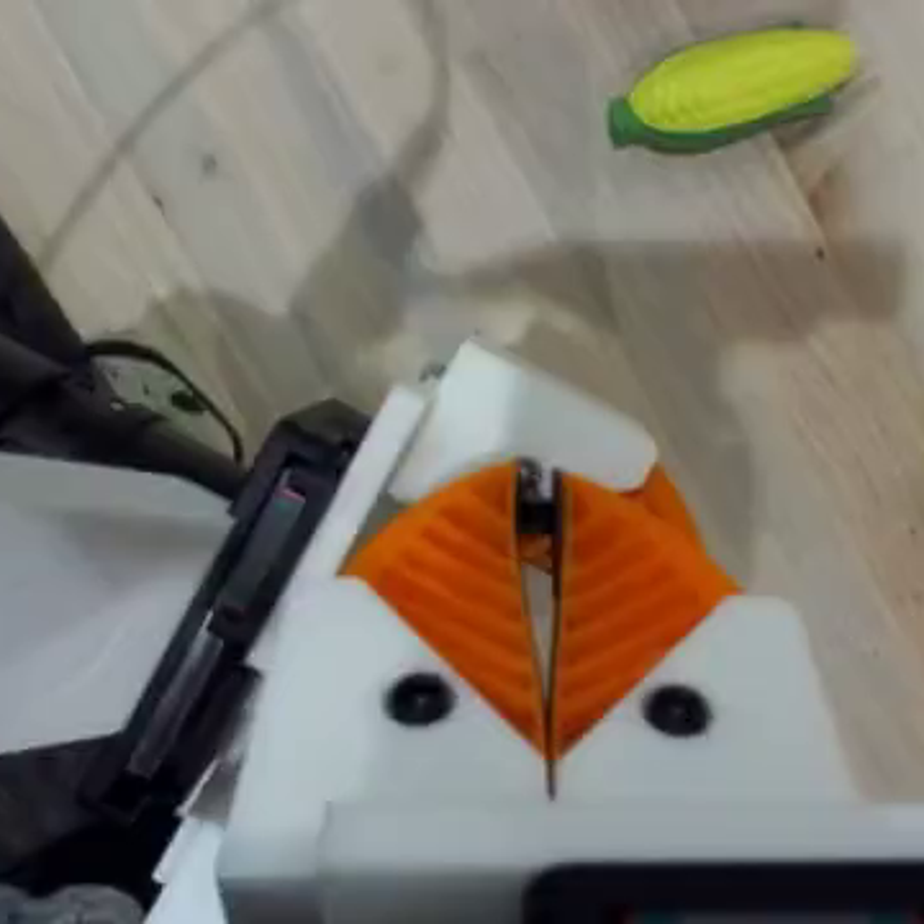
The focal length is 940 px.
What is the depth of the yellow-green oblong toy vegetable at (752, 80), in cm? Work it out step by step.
Actual size ≈ 9.4 cm
Edges: (609, 127), (853, 48)
Apparent size = √((853 - 609)² + (127 - 48)²) = 256 px
Distance from the camera = focal length × actual size / apparent size = 940 × 9.4 / 256 = 34.5 cm
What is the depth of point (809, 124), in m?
0.370
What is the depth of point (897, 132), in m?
0.368
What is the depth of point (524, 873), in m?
0.100
